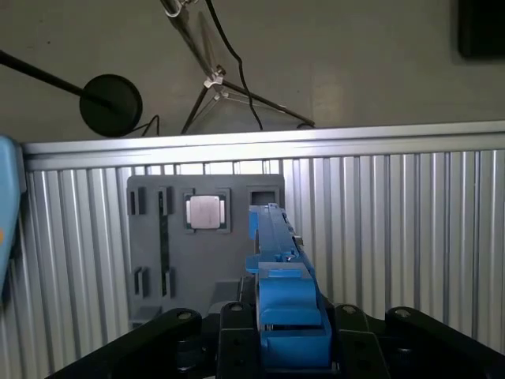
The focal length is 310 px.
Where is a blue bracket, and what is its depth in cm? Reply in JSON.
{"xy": [293, 323], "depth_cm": 9.3}
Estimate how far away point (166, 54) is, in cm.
119.1
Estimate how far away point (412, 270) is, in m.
0.419
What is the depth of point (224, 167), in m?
0.412
